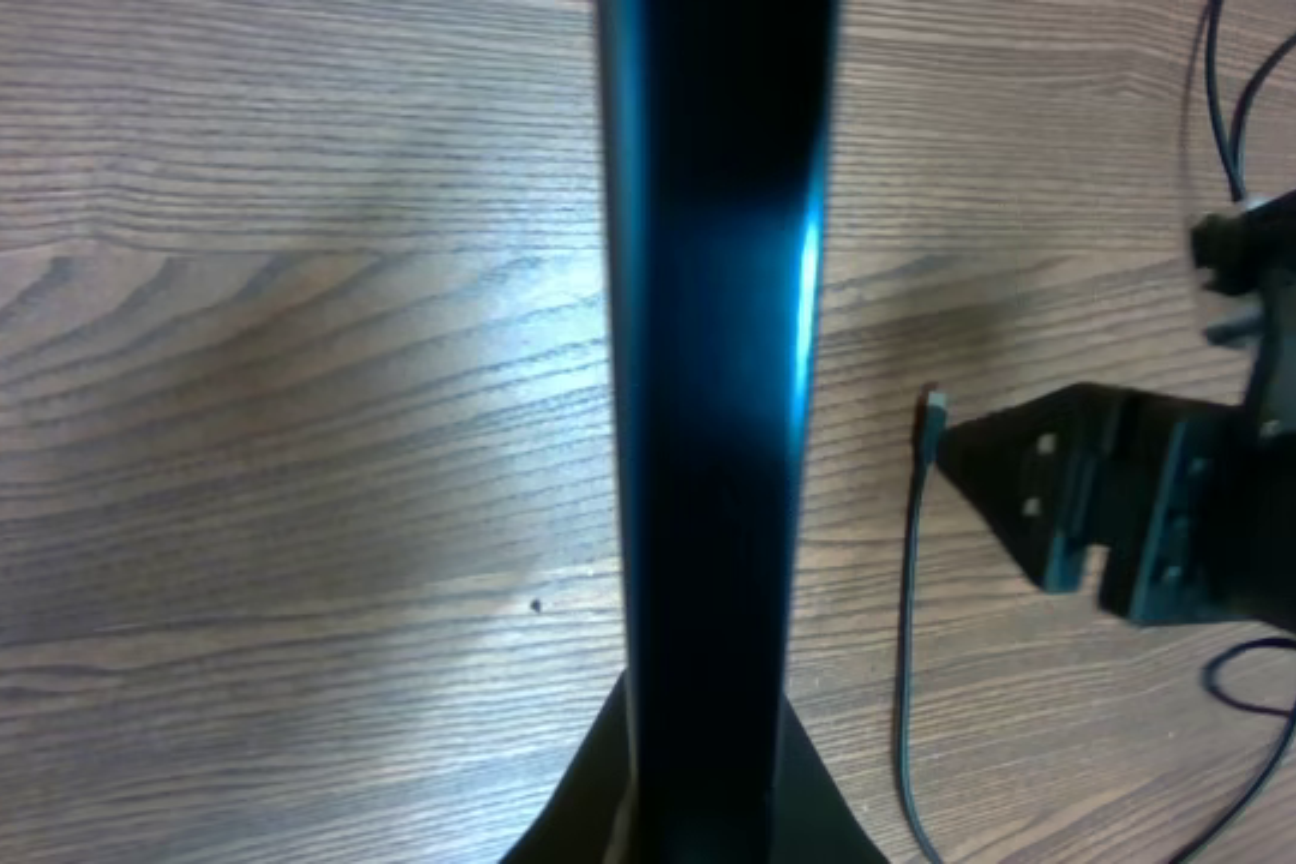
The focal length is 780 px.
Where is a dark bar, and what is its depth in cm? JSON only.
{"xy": [716, 68], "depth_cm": 4.1}
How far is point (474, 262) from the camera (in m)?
0.28
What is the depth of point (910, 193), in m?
0.35
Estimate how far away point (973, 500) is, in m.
0.29
